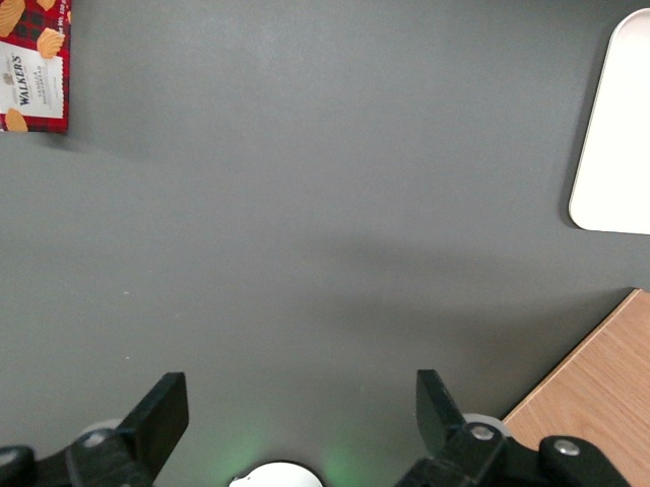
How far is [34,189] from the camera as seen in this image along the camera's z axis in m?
0.540

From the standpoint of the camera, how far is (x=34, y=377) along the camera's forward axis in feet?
2.066

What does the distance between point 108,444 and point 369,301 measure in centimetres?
49.2

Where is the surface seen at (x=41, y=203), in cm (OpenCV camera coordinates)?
(-40.0, -6.3, 54.6)

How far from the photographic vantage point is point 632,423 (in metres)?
0.459

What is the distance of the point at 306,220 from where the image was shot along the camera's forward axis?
0.545 meters

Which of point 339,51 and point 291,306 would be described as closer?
point 339,51

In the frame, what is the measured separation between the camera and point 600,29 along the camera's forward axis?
470mm

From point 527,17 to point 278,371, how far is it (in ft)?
1.918

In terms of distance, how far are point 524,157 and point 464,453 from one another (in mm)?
504

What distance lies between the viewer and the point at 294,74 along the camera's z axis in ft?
1.612

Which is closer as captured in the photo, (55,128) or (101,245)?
(55,128)

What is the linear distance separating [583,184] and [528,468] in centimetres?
52.9

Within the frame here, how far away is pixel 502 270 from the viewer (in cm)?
55.9

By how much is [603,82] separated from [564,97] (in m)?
0.046

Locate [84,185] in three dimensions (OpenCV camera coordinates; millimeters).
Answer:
(-334, -88, 538)

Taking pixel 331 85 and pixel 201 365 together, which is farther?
pixel 201 365

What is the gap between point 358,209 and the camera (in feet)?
1.766

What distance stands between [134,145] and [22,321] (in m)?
0.335

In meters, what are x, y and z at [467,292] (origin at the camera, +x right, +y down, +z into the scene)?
(0.203, 0.064, 0.570)

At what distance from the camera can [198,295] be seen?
0.582 metres
